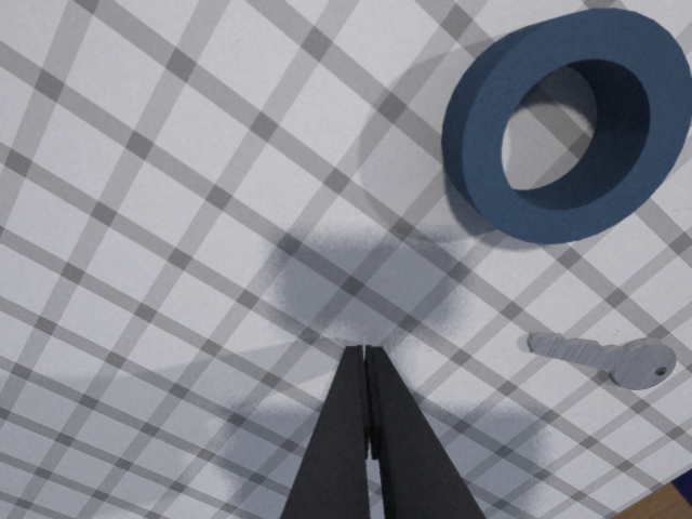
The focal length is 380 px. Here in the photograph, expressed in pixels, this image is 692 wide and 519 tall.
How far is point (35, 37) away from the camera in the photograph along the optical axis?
0.091 metres

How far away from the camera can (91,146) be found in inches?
3.99

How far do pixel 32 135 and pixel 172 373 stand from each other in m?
0.082

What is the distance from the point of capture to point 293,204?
0.358 feet

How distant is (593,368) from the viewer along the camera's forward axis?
136 mm

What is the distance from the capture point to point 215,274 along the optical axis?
0.387 feet

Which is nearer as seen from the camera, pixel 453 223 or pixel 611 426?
pixel 453 223

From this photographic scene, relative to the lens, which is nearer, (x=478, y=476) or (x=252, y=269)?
(x=252, y=269)

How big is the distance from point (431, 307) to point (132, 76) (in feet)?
0.345

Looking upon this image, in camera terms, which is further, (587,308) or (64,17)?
(587,308)

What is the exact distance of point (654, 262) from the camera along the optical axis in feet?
0.390

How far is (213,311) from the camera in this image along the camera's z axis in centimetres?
12.4

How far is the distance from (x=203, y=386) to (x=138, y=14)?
11.3 centimetres

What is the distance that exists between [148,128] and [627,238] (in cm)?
14.0

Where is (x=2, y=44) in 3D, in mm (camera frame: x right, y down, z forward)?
(-82, -51, 91)

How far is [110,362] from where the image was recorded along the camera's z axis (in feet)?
0.432

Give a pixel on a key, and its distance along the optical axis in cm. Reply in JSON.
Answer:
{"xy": [621, 361], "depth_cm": 13.1}

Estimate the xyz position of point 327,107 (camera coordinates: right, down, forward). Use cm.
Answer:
(-0.5, -3.9, 9.8)
